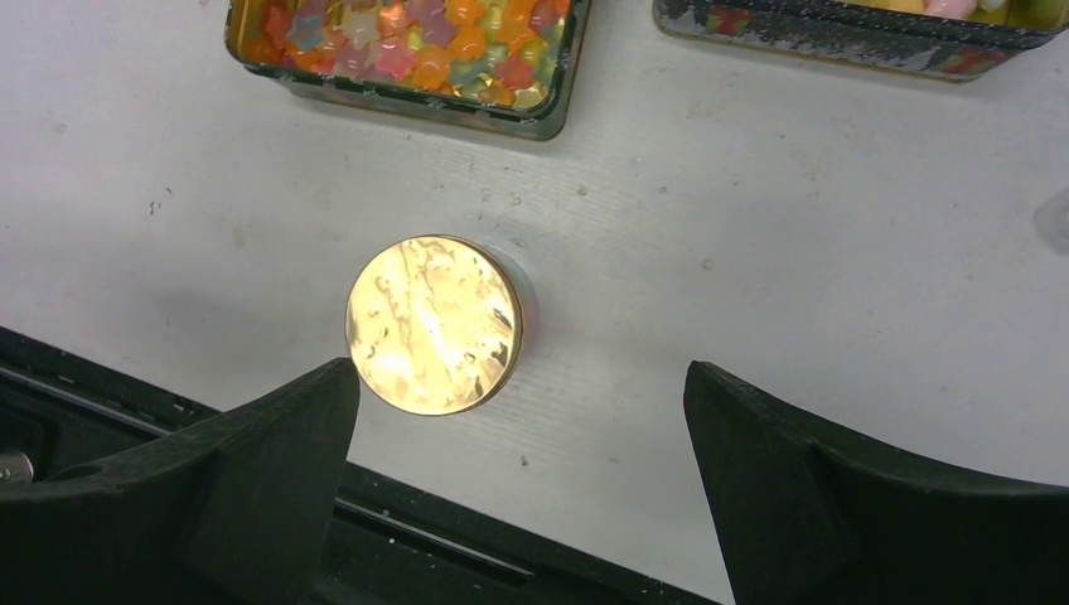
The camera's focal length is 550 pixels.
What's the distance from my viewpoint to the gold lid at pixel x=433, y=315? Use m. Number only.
0.248
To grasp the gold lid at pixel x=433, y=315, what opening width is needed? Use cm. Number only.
8.2
